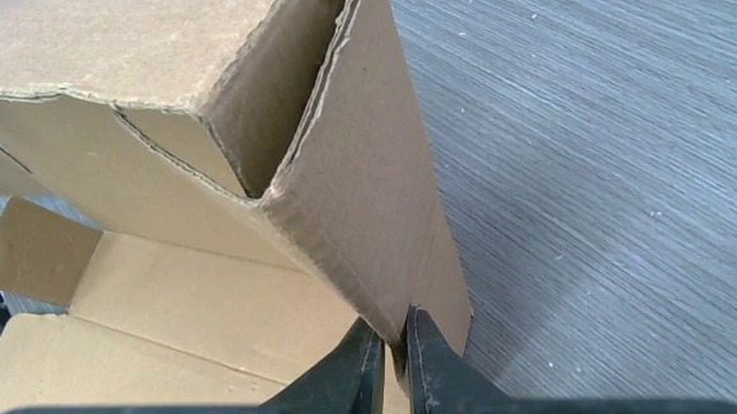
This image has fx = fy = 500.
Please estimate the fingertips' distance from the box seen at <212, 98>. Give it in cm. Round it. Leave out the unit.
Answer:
9
